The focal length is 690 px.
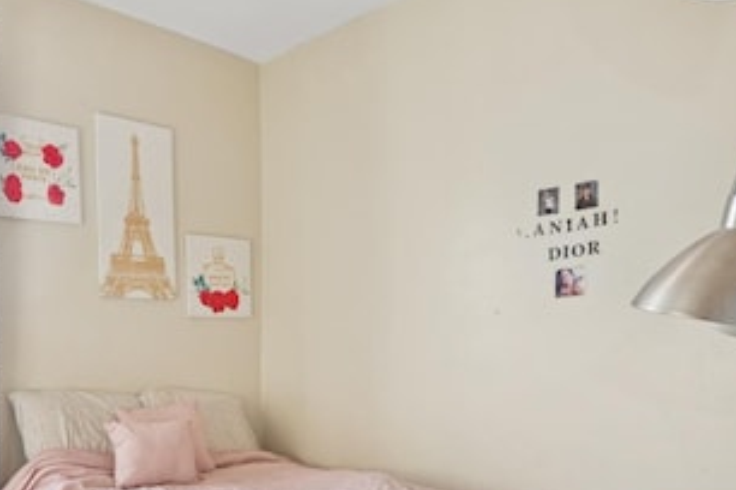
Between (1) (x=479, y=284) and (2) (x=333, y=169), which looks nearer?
(1) (x=479, y=284)

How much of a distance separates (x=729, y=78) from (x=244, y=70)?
2312 mm

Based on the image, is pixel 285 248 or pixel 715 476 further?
pixel 285 248

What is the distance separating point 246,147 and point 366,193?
2.81ft

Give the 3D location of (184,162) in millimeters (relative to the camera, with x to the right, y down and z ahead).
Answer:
(-945, -418, 3497)

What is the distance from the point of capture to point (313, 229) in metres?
3.59

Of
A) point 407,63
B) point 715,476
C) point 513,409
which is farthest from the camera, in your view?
point 407,63

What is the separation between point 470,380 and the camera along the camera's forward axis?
2.91 meters

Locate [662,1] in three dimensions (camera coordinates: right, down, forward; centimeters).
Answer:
(93, -77, 266)

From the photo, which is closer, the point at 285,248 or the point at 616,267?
the point at 616,267

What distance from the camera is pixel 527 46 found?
2.94 metres

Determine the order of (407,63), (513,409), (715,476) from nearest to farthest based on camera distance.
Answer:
1. (715,476)
2. (513,409)
3. (407,63)

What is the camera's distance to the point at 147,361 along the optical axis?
10.4 feet

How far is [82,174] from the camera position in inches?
120

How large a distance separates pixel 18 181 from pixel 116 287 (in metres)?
0.64

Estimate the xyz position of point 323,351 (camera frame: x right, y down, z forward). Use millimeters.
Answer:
(-233, 539, 3447)

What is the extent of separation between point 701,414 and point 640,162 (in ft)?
2.80

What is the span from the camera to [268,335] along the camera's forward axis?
12.2 feet

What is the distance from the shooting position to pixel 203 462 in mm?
2788

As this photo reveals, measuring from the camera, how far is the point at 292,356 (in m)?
3.59

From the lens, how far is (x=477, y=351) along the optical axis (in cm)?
291

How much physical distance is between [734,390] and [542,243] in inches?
31.2

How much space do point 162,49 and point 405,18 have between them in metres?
1.18
